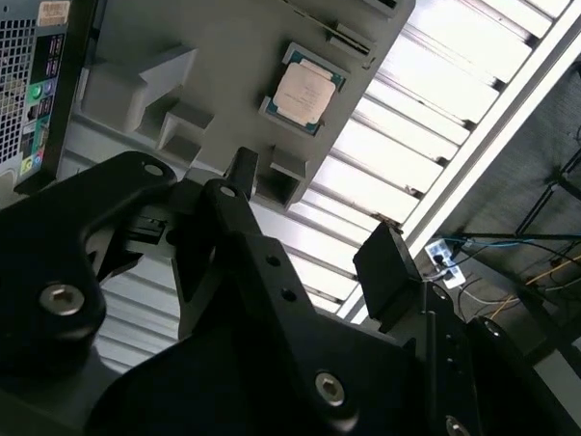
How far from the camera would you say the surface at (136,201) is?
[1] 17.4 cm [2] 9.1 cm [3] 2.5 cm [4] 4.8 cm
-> 2
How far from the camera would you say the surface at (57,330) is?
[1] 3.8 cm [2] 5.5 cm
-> 2
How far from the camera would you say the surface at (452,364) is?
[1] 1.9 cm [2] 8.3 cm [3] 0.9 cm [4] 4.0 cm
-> 2
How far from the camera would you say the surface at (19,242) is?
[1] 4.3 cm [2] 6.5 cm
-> 2
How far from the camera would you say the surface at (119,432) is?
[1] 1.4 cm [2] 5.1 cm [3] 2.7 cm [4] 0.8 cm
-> 2
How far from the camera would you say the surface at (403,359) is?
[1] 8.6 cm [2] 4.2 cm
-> 1
